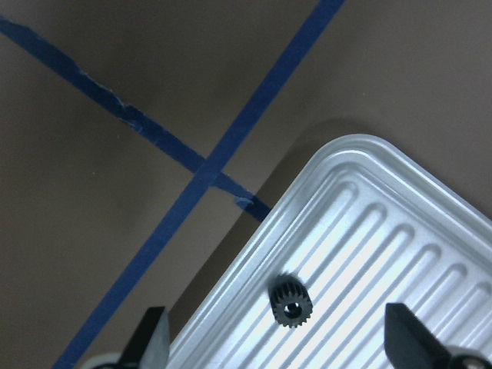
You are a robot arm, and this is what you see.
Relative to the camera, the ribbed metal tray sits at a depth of 192 millimetres.
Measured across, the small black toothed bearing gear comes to 20 millimetres.
